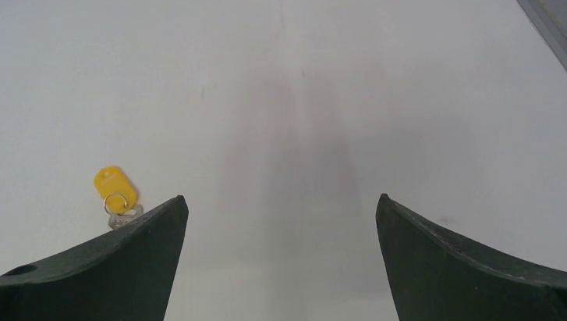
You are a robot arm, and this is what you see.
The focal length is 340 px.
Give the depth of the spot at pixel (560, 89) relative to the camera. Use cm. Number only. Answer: 27.2
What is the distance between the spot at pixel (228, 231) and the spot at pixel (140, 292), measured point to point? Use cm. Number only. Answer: 14.1
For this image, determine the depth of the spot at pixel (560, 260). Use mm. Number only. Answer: 206
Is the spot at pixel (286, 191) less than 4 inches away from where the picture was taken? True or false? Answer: False.
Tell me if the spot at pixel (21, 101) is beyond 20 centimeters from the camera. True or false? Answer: True.
